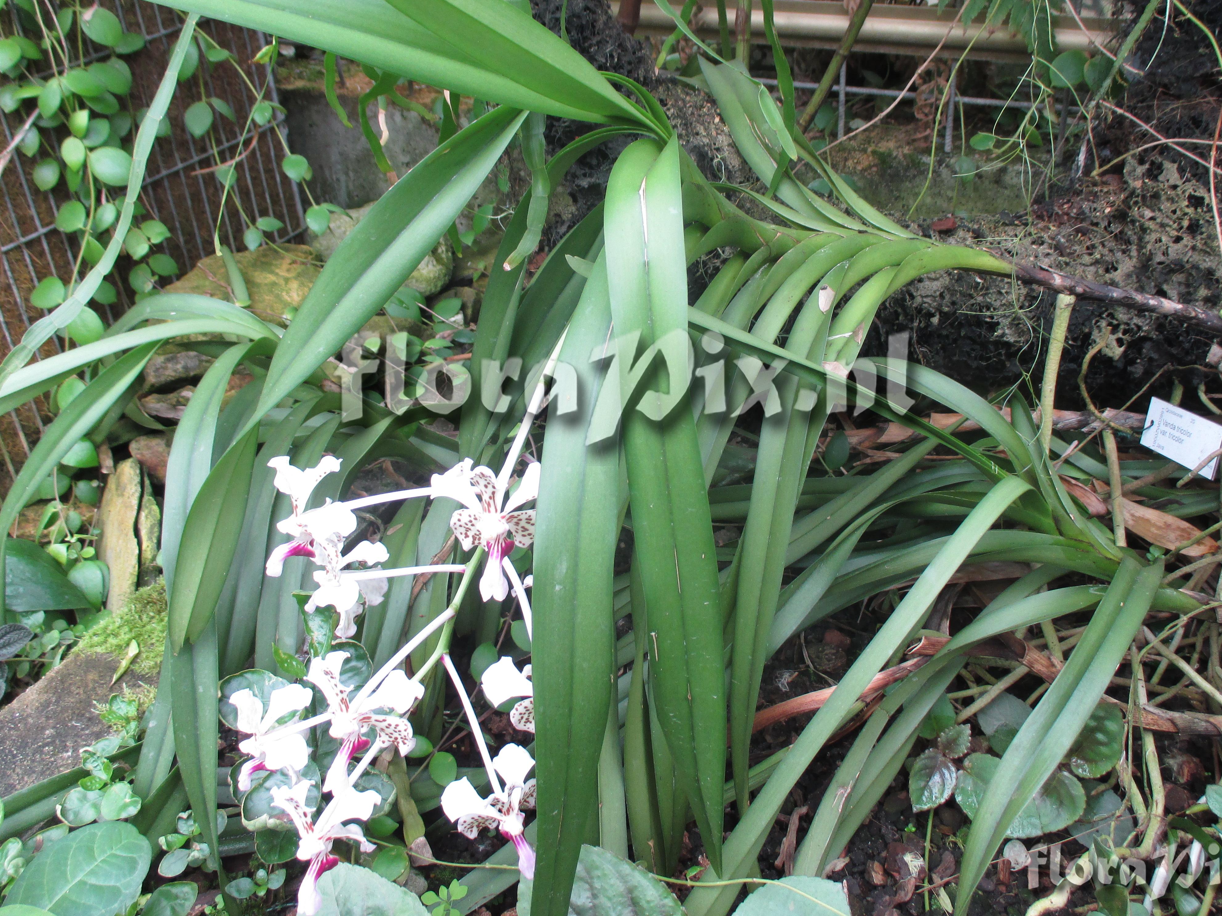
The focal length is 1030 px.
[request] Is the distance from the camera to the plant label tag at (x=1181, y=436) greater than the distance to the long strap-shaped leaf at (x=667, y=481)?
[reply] yep
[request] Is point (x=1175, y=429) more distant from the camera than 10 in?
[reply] yep
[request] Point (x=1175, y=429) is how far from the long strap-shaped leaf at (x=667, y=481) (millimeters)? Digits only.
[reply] 421
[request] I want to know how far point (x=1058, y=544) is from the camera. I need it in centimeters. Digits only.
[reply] 58.7
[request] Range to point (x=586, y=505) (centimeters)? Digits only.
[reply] 44.3
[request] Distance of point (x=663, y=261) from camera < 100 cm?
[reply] yep
